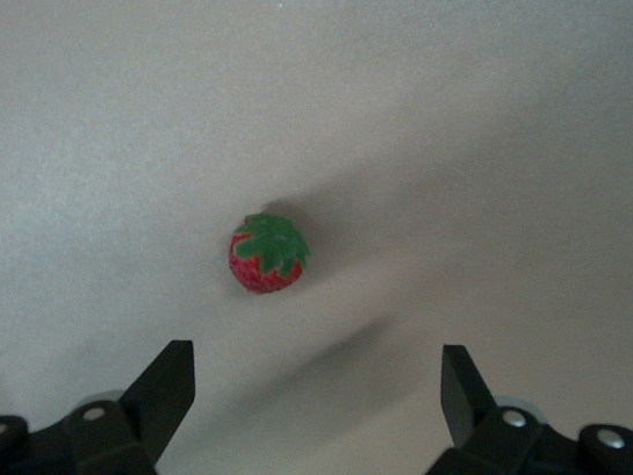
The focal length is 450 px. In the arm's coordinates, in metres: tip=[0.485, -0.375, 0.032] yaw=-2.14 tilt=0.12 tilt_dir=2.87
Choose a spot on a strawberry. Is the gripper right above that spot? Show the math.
Strawberry: pixel (268, 253)
Going straight down, the gripper lands at: (320, 323)
Gap right in the picture ≈ -0.017 m
Gap up in the picture ≈ 0.041 m
Picture right, in the arm's axes = (cos(yaw), sin(yaw)) = (cos(-2.14), sin(-2.14)) = (-0.539, -0.842)
Picture up, in the arm's axes = (-sin(yaw), cos(yaw)) = (0.842, -0.539)
Move = gap right × picture right + gap up × picture up = -0.017 × (-0.539, -0.842) + 0.041 × (0.842, -0.539) = (0.044, -0.008) m
New position = tip + move = (0.485, -0.375) + (0.044, -0.008) = (0.529, -0.383) m
Length of the move = √(0.044² + (-0.008)²) = 0.045 m
Lined up (within 0.02 m)? 0.045 ≥ 0.02, so no
